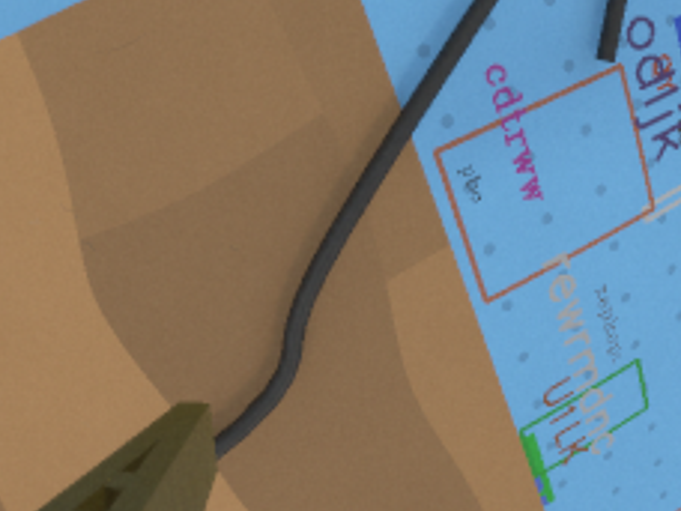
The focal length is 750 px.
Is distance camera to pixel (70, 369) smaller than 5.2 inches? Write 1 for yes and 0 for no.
0
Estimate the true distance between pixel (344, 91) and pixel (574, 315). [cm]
Looks like 9.7 centimeters.
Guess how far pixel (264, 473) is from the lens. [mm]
Looks like 200 millimeters.
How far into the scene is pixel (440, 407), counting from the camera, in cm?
Roughly 20.8 centimeters from the viewpoint.
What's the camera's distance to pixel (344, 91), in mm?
Its depth is about 171 millimeters.
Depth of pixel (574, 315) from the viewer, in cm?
It's about 21.2 centimeters away.
